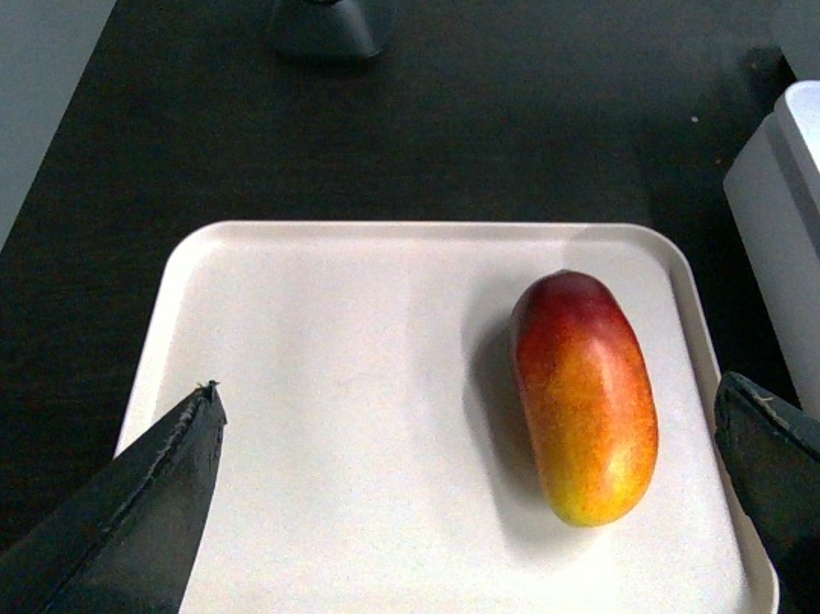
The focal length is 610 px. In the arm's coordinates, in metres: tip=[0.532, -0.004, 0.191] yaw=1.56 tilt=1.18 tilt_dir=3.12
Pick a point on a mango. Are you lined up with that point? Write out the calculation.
Mango: at (584, 396)
Spot straight below the gripper: (431, 599)
Offset right in the image ≈ 0.066 m
Offset up in the image ≈ 0.068 m
Image right, in the arm's axes = (cos(yaw), sin(yaw)) = (cos(1.56), sin(1.56)) = (0.011, 1.000)
Image up, in the arm's axes = (-sin(yaw), cos(yaw)) = (-1.000, 0.011)
Move = offset right × image right + offset up × image up = 0.066 × (0.011, 1.000) + 0.068 × (-1.000, 0.011) = (-0.067, 0.067) m
Goal = tip + move = (0.532, -0.004) + (-0.067, 0.067) = (0.465, 0.063) m
Length of the move = √((-0.067)² + 0.067²) = 0.095 m
Lined up (within 0.02 m)? 0.095 ≥ 0.02, so no
